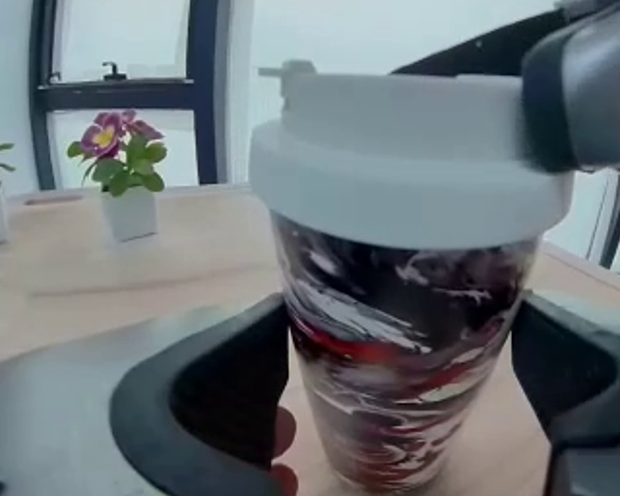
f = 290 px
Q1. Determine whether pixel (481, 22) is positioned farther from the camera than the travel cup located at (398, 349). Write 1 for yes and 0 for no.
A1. 1

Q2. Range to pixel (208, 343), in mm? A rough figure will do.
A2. around 90 mm

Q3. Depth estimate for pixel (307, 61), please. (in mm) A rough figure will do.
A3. around 846 mm

